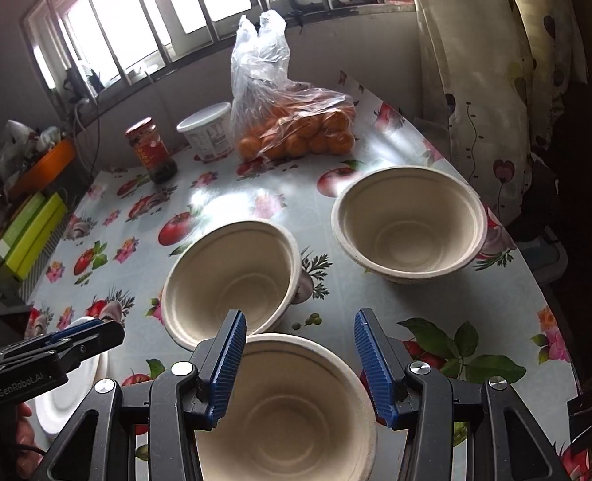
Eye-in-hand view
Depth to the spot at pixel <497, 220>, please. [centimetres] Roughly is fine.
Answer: about 21 cm
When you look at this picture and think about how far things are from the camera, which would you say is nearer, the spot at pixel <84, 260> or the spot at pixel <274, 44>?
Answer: the spot at pixel <274, 44>
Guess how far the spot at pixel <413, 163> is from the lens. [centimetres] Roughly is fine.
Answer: about 32 cm
